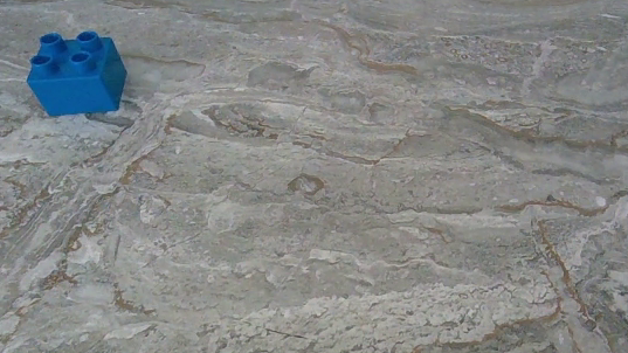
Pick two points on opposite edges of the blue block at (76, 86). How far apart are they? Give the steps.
True size ≈ 3.5 cm
Edge pixels: (75, 39), (77, 113)
Size in the image = √((77 - 75)² + (113 - 39)²) = 74 px
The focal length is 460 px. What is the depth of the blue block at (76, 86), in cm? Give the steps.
Depth = focal length · true size / size in the image = 460 · 3.5 / 74 = 21.8 cm
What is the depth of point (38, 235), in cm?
17.5
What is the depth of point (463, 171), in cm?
20.1
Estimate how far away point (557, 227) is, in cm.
18.4
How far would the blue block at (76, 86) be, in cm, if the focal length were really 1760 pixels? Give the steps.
Depth = focal length · true size / size in the image = 1760 · 3.5 / 74 = 83.2 cm
